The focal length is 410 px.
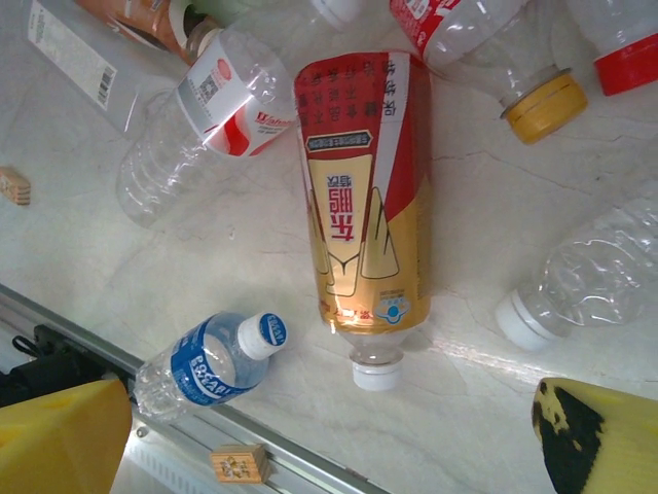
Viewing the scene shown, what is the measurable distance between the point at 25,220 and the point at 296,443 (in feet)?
1.53

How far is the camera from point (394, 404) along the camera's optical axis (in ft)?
0.93

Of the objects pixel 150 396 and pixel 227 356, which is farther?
pixel 150 396

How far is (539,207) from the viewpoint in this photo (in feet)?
0.70

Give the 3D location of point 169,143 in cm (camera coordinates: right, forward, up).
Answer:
(-10.4, 27.1, 7.0)

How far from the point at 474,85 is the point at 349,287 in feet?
0.38

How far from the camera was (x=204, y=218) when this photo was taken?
0.35 meters

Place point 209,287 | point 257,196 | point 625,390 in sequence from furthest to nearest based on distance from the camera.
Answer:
1. point 209,287
2. point 257,196
3. point 625,390

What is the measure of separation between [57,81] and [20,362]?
43.8 cm

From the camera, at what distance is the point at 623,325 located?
0.20 meters

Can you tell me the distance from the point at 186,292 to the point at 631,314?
335 millimetres

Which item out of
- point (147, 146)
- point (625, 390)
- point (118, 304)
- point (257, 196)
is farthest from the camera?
point (118, 304)

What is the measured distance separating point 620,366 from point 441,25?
0.19 meters

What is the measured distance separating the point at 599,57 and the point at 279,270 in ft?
0.77

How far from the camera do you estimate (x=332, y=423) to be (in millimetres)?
314

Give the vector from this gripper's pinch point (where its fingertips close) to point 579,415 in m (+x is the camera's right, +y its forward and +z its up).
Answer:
(0.048, -0.016, 0.003)

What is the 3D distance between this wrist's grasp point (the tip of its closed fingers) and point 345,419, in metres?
0.23

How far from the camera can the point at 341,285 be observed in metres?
0.21

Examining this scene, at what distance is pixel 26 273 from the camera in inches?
21.90

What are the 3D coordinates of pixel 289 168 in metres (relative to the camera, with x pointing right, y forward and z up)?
(-0.025, 0.295, 0.058)

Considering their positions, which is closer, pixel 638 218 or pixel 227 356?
pixel 638 218

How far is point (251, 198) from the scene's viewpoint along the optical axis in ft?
1.05

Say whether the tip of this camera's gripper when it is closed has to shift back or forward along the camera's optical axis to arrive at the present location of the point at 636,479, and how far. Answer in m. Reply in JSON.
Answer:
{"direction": "back", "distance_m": 0.029}

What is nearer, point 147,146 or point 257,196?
point 147,146

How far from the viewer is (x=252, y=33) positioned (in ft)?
0.76

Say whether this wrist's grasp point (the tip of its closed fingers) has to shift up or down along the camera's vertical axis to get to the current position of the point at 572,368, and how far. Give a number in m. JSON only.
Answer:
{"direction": "down", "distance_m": 0.031}

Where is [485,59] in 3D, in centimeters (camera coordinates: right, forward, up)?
(7.3, 18.0, 8.5)
